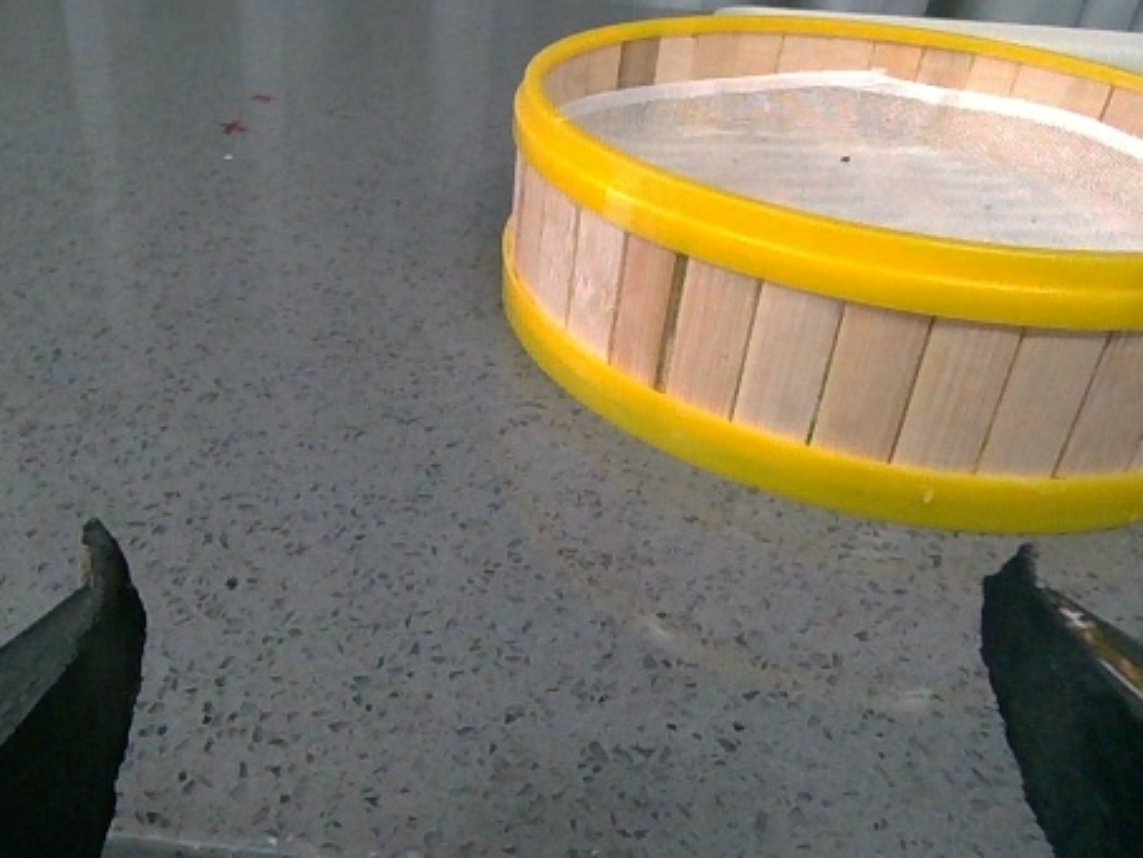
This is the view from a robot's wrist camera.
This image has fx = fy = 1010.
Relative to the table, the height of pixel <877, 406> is three centimetres.
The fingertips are seven centimetres off the table.
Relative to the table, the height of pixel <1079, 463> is two centimetres.
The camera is fourteen centimetres above the table.
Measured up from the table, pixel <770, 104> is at four centimetres.
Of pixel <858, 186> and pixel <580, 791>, pixel <580, 791> is lower.
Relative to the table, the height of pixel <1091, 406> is three centimetres.
